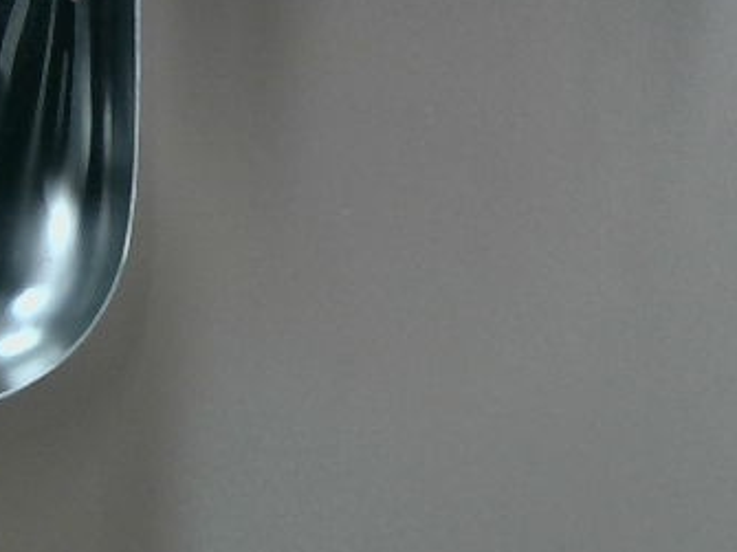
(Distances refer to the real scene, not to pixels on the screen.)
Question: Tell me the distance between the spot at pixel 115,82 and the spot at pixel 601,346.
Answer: Looks like 167 mm.

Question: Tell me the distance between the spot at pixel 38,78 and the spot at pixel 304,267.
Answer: Looks like 95 mm.

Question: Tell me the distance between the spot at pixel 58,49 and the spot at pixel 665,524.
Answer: Looks like 235 mm.

